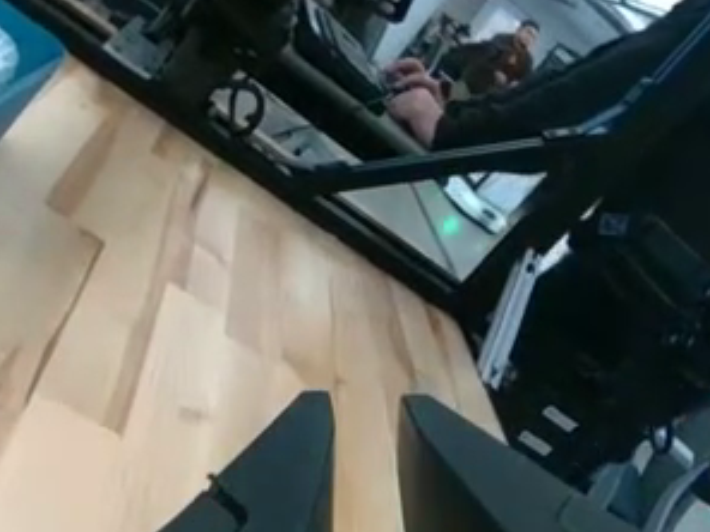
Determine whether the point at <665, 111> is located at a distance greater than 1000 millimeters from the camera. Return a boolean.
False
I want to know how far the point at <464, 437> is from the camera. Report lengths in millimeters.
90 millimeters.
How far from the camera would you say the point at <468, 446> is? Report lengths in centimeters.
8.7 centimeters.
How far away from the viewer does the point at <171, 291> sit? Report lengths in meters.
0.413 meters.
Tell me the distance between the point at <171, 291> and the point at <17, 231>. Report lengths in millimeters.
86 millimeters.
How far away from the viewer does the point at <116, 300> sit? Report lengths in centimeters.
37.4 centimeters.
